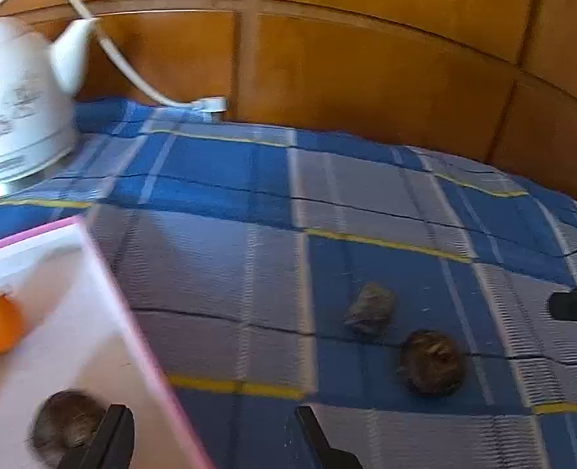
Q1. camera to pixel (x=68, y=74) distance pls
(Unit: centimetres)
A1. 33.0 centimetres

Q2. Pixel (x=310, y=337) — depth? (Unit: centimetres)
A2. 25.0 centimetres

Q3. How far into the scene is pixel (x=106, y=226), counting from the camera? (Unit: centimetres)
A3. 29.4 centimetres

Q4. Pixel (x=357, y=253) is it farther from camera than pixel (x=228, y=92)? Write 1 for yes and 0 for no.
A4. 0

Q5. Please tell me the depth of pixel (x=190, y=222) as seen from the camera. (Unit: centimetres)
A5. 31.6 centimetres

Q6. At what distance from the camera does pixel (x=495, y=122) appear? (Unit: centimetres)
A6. 53.7 centimetres

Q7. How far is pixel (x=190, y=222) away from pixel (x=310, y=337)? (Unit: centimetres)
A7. 13.6 centimetres

